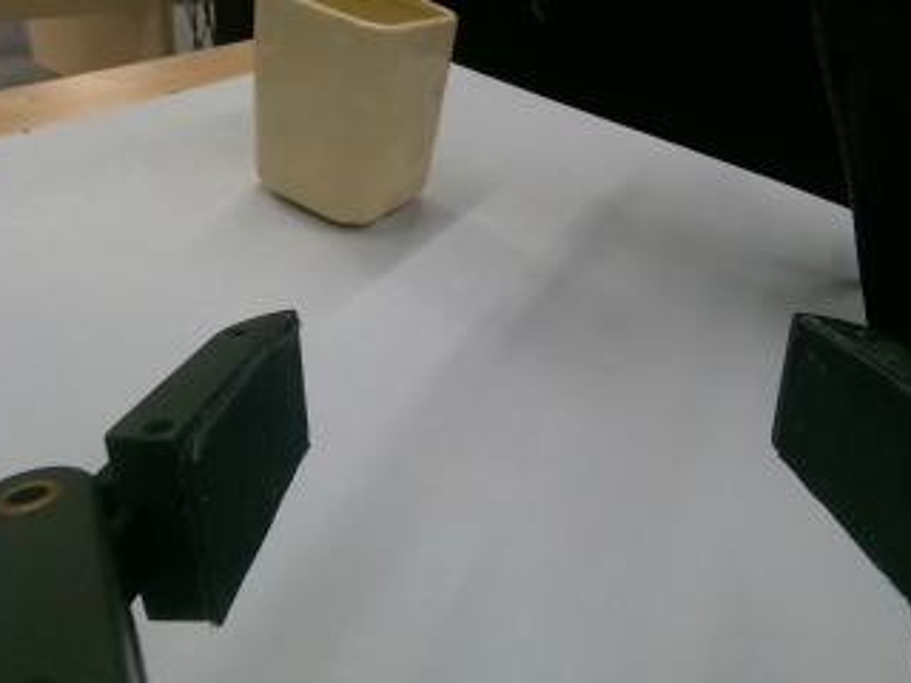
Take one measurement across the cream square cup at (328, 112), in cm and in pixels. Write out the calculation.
Real size ≈ 10.0 cm
Edges: (254, 112), (439, 112)
Size in the image = 439 − 254 = 185 px
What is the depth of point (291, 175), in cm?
34.0
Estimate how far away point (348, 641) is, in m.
0.182
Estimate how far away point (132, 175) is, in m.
0.349
